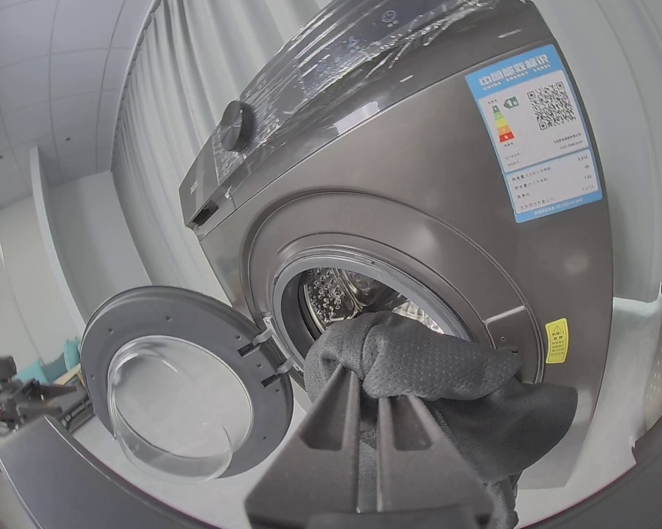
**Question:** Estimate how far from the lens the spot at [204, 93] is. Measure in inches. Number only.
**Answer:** 38.6

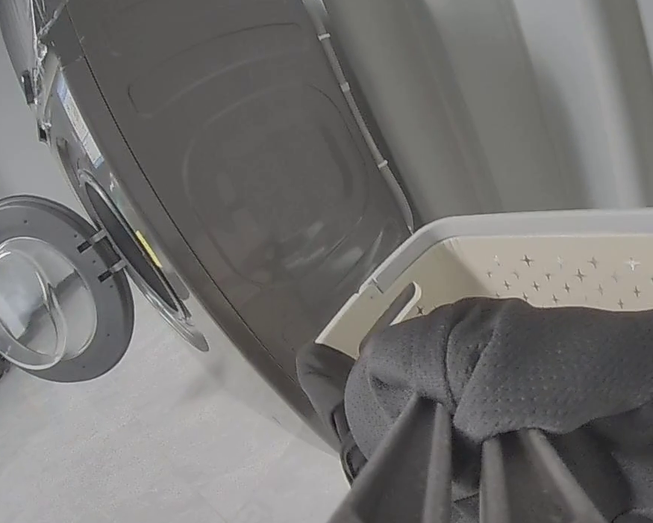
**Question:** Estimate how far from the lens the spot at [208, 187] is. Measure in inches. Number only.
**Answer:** 20.4

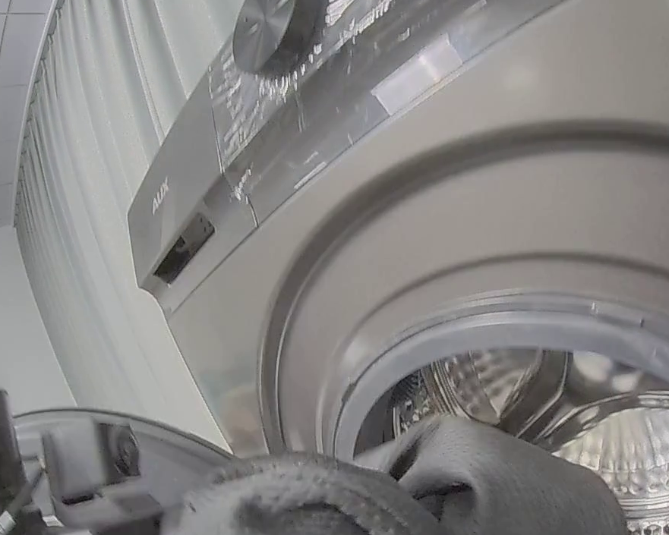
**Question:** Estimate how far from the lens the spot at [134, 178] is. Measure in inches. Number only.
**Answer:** 57.9

